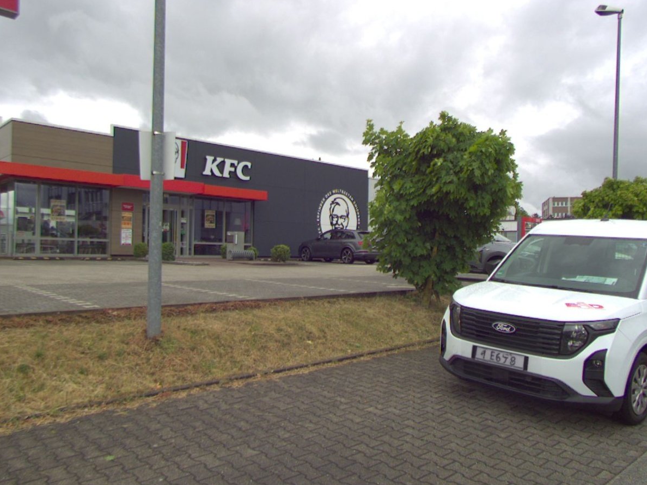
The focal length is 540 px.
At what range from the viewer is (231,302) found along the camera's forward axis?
7.01 m

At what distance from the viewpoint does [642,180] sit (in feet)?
45.3

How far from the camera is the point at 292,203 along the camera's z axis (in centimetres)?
3067

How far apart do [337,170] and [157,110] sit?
28.2 m

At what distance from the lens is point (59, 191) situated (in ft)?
79.8

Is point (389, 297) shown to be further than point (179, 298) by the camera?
Yes

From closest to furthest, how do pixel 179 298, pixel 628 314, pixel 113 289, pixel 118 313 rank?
pixel 628 314, pixel 118 313, pixel 179 298, pixel 113 289

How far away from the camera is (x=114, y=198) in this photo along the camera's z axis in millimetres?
23353

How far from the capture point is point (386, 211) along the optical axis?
8083 millimetres

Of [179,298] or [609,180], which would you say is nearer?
[179,298]

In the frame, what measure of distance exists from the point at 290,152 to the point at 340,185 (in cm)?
440

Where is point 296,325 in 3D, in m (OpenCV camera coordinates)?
(-0.35, 1.03, 6.96)

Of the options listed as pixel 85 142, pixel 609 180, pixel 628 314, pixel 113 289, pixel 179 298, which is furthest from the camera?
pixel 85 142

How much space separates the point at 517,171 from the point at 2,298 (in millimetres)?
7756

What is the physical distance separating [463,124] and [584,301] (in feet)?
14.8

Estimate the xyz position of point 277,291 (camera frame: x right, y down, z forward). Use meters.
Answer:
(-0.81, 0.83, 9.37)

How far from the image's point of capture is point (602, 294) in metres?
4.90

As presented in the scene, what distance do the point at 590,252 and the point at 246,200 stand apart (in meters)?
24.3

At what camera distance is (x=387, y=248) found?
28.1 ft

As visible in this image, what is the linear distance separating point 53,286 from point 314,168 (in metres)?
23.7

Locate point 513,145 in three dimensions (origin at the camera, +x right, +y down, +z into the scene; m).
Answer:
(2.78, -1.37, 8.09)

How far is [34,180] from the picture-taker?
831 inches

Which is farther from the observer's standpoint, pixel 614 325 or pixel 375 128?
pixel 375 128
